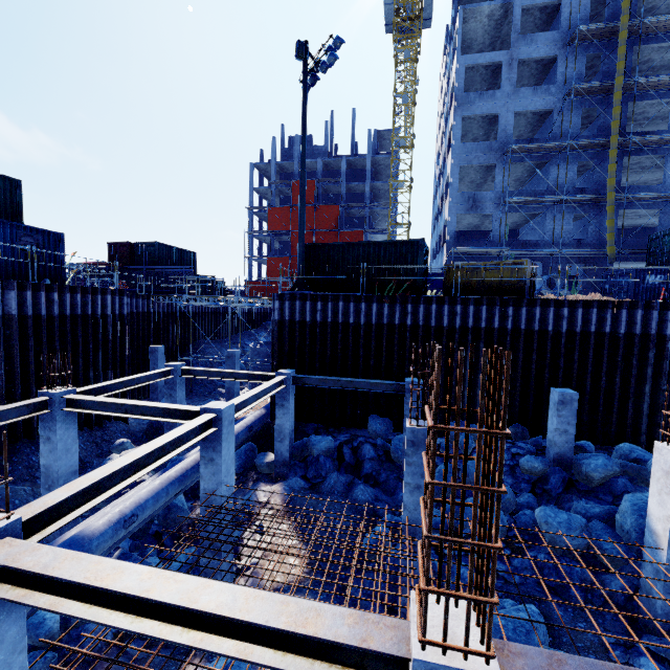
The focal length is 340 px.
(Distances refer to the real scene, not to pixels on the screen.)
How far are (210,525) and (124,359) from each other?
1281 centimetres

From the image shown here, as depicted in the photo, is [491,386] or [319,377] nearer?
[491,386]

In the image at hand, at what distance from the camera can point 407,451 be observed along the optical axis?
734 centimetres

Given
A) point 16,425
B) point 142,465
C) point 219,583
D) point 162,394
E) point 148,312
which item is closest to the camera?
point 219,583

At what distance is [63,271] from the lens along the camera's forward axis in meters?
16.4

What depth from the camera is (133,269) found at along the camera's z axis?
32062 millimetres

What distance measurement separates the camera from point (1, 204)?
15859 mm

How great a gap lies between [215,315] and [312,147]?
41300 mm

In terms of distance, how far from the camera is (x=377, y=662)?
2.77 metres

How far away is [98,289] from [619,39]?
36985 millimetres

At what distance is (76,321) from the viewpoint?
47.9 ft

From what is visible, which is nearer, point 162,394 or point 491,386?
point 491,386

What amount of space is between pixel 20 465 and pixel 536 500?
17751mm

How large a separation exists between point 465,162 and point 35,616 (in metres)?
33.9

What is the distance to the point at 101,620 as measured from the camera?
317 centimetres

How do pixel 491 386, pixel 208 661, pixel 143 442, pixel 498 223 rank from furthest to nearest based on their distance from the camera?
pixel 498 223, pixel 143 442, pixel 208 661, pixel 491 386

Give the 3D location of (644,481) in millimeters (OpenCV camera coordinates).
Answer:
(9422, 4448, 10203)

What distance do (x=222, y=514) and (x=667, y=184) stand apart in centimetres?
3637

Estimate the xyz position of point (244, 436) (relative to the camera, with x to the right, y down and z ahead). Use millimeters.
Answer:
(-3734, 4165, 13812)

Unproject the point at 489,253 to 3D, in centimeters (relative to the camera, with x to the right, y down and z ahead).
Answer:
(1299, -682, 2817)

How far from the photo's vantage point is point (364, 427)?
50.0ft

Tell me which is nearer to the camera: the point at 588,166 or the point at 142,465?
the point at 142,465

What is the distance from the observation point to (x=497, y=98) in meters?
27.3
